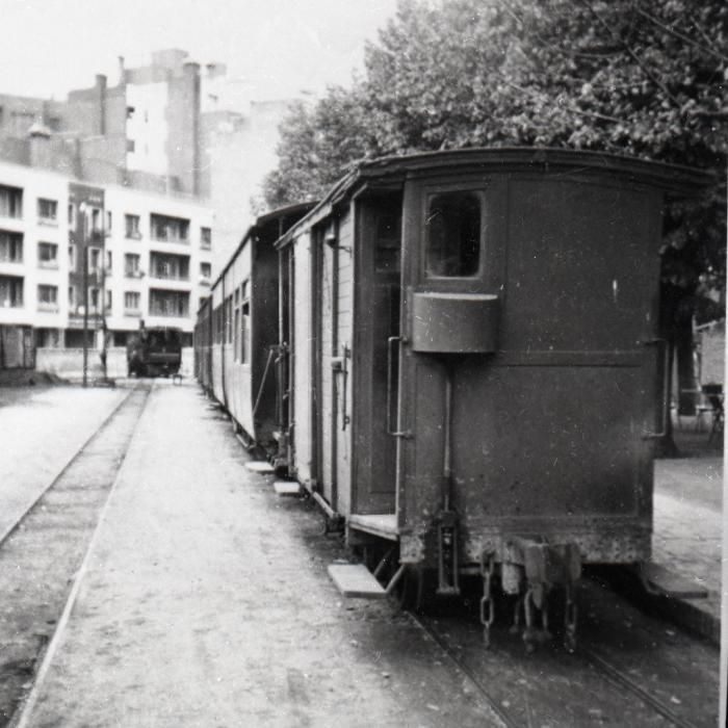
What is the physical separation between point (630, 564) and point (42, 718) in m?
3.48

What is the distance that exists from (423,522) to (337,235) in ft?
7.53

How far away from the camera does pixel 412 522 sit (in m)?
5.45

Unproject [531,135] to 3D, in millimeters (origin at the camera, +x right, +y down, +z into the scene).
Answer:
(2194, -2982, 12180)

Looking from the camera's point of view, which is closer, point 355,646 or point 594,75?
point 355,646

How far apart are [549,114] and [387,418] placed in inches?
228

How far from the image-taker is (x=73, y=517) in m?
10.0

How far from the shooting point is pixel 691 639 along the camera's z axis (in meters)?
5.85

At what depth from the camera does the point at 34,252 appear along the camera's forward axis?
4972 cm

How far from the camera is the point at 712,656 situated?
217 inches

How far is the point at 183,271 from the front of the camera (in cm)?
6297

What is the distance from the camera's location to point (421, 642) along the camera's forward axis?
568cm

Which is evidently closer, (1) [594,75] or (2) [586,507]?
(2) [586,507]

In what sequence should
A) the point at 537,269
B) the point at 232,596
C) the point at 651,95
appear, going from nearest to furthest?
the point at 537,269 → the point at 232,596 → the point at 651,95

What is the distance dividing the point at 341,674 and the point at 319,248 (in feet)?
11.9

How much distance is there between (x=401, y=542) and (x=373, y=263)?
179 cm

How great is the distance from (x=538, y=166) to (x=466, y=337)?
1091mm

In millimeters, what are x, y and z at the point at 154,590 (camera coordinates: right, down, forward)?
(-1559, 1683, 6938)

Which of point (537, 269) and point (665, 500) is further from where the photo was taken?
point (665, 500)

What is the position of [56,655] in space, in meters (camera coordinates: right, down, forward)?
(-1.79, 1.70, 5.43)

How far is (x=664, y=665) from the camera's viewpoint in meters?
5.34

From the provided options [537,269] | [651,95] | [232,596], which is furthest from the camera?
[651,95]

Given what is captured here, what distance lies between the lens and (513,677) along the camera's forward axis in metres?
5.07
